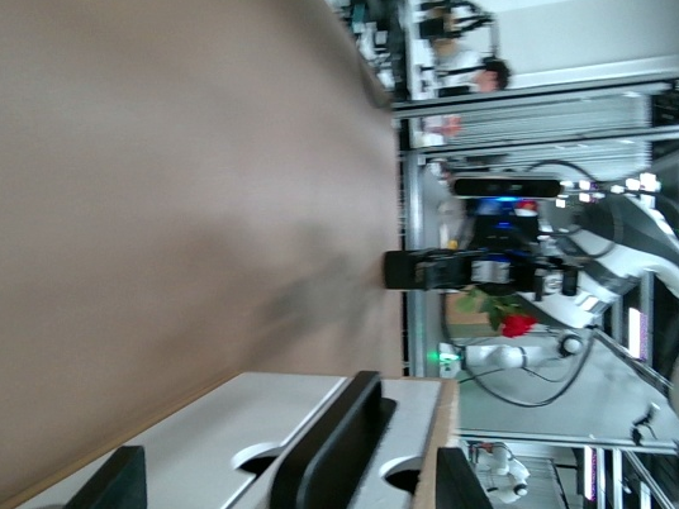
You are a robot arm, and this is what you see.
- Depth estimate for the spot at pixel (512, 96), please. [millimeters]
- 1326 millimeters
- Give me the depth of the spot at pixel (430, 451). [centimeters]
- 27.1 centimeters
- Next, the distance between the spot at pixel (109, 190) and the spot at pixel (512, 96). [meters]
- 1.237 meters
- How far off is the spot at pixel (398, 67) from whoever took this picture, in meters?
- 1.529 meters
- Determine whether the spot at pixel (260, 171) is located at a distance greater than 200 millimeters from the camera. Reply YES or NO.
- YES
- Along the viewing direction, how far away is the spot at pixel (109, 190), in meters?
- 0.316 meters
